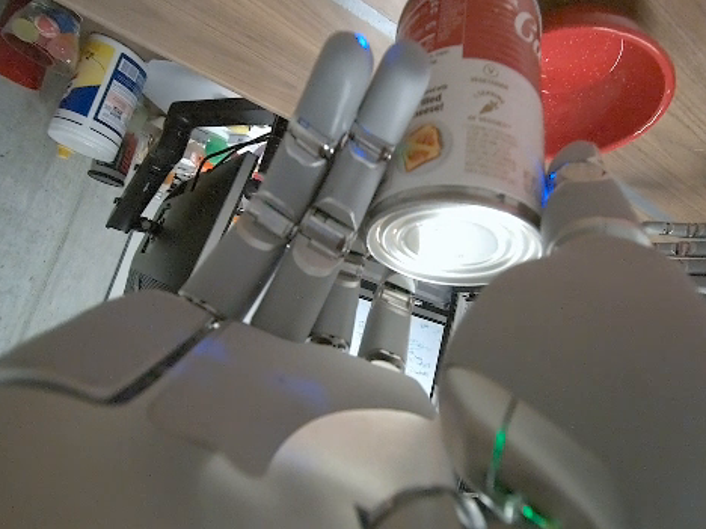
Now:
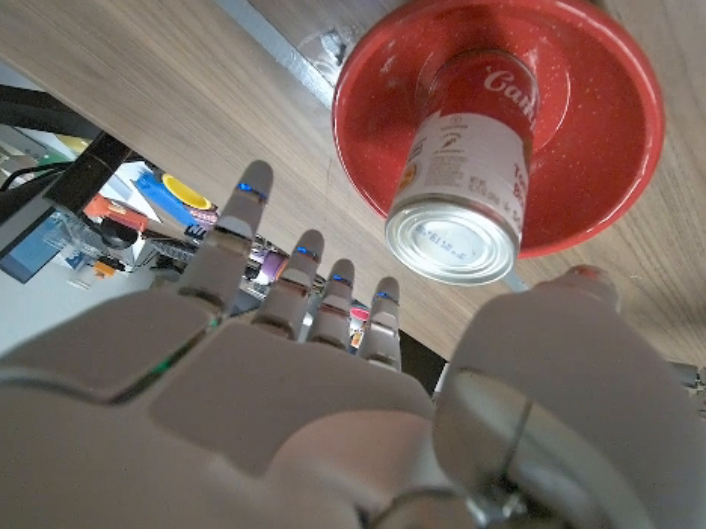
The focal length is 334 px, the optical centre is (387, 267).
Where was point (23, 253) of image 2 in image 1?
hidden
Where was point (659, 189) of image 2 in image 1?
[703, 84]
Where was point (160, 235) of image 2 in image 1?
hidden
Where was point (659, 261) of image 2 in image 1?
out of view
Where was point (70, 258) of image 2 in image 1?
hidden
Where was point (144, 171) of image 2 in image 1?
hidden
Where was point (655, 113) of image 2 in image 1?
[663, 64]
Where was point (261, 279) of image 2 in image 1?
hidden
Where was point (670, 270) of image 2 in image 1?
out of view
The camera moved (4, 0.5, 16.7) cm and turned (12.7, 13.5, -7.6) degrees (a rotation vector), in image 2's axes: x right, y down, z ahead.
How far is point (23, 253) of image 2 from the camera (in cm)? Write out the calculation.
In image 1: hidden, so can't triangulate
Depth by eye ~ 109.3 cm
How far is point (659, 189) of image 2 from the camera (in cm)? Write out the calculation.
In image 1: (703, 84)
Lens distortion: small, but non-square pixels can throw off triangulation
Depth by eye ~ 21.7 cm
